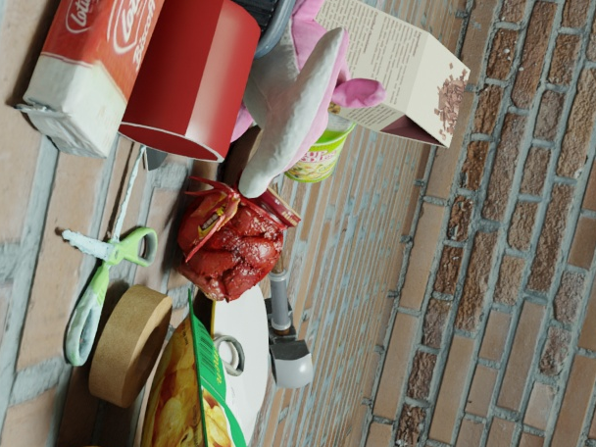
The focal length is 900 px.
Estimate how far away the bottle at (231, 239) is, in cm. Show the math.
Edge pixels: (217, 180), (217, 301)
True size across the line of sight ≈ 10.6 cm
Size in the image = 301 - 180 = 121 px
Distance = focal length × true size / size in the image = 900 × 10.6 / 121 = 78.8 cm
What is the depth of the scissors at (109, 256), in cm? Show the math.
Edge pixels: (142, 145), (73, 366)
True size across the line of sight ≈ 17.0 cm
Size in the image = √((142 - 73)² + (366 - 145)²) = 232 px
Distance = focal length × true size / size in the image = 900 × 17.0 / 232 = 65.9 cm
